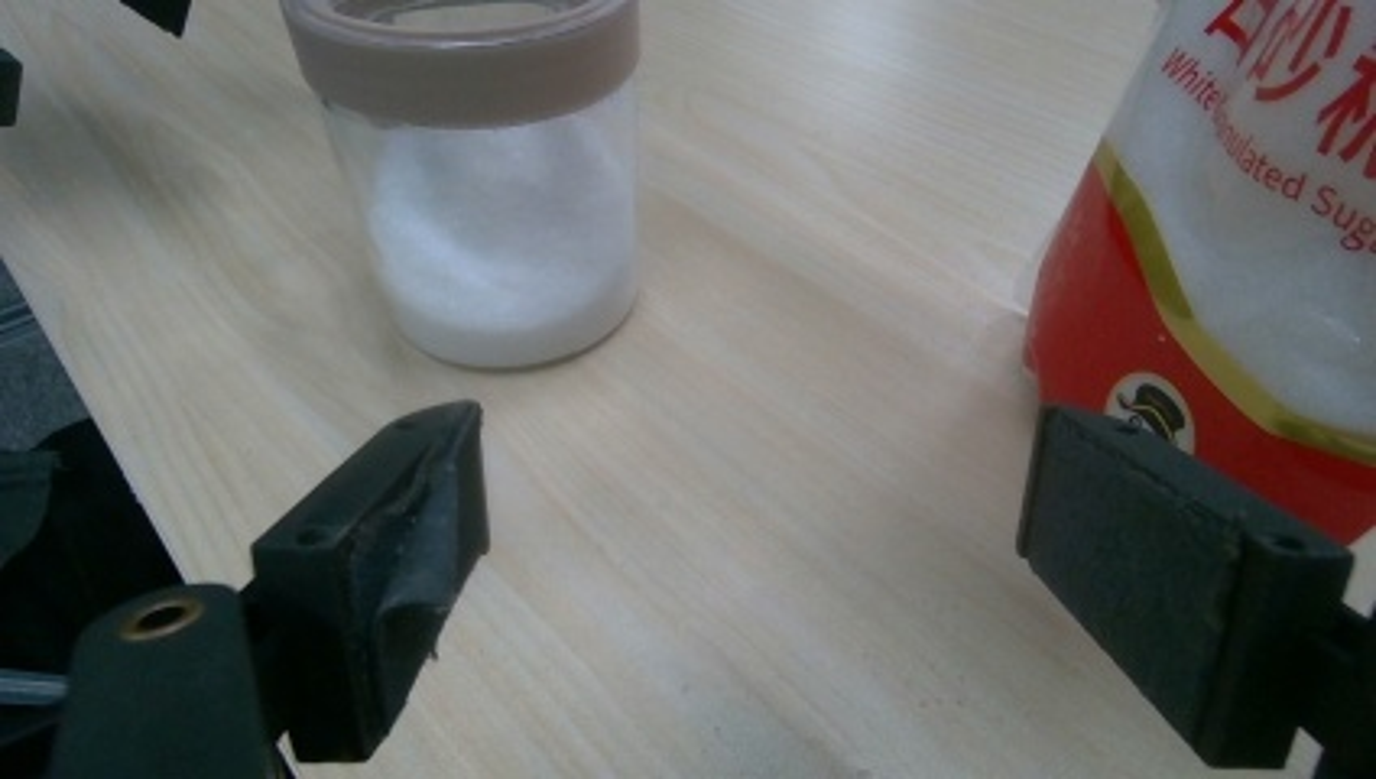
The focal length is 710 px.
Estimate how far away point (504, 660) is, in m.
0.147
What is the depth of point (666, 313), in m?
0.225
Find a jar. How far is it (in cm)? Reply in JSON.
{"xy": [475, 89], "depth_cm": 14.1}
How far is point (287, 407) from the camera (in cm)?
19.5
